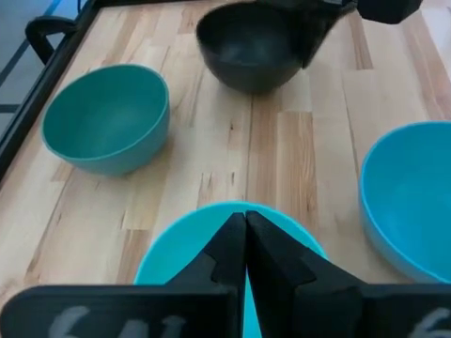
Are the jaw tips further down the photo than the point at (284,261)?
no
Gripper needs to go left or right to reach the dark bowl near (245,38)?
right
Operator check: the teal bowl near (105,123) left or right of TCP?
left
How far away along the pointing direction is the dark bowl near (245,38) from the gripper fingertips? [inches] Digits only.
14
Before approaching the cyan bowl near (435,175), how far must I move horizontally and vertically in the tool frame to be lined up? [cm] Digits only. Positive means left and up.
(-21, -5)
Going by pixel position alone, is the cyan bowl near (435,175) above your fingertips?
yes
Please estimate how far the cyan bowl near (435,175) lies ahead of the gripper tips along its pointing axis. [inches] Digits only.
7
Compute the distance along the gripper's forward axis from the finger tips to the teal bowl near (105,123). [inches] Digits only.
12
